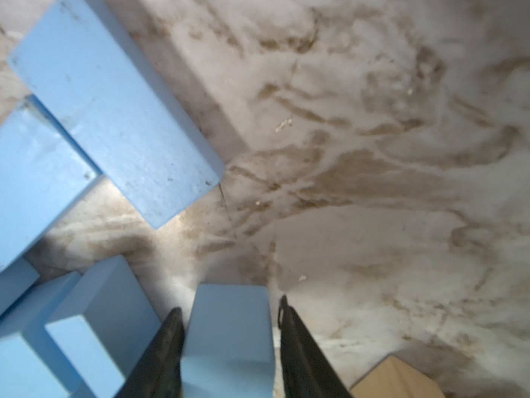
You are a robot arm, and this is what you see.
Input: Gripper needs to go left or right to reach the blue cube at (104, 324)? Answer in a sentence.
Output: To center on the blue cube at (104, 324), the arm must translate left.
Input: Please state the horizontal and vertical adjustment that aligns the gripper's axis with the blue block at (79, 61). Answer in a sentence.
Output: The alignment correction needed for the blue block at (79, 61) in the tool frame is 0.042 m to the left and 0.083 m up.
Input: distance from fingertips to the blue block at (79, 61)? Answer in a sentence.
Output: From the end effector fingertips to the blue block at (79, 61) it is 0.094 m.
